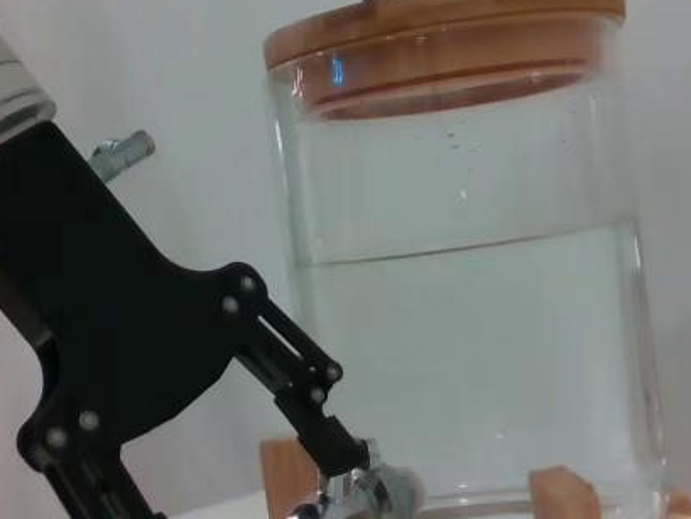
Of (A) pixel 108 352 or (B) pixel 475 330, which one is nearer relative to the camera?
(A) pixel 108 352

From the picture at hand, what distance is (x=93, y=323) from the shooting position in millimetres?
303

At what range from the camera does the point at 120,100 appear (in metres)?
1.082

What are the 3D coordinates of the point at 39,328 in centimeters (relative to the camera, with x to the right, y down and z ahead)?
(-8.9, 2.0, 30.0)

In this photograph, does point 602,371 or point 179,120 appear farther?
point 179,120

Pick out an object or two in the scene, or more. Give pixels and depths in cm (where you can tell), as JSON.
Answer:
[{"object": "bamboo lid", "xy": [443, 36], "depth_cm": 37.9}, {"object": "clear glass jar", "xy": [467, 300]}, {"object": "chrome faucet", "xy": [330, 513], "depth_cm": 39.1}]

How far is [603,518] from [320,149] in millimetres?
180

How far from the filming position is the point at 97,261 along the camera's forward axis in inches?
12.05

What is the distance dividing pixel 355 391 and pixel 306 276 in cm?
5.2

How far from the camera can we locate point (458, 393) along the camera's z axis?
395 mm

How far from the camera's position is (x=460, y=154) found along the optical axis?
389mm

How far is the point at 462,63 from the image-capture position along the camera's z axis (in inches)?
15.04

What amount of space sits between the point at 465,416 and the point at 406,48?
142 mm

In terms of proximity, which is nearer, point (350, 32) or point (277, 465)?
point (350, 32)

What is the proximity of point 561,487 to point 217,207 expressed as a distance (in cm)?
63.1

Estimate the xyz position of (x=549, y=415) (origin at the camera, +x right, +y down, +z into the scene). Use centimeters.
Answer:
(7.8, 5.9, 39.1)

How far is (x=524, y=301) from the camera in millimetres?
390

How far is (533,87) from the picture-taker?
0.389 metres
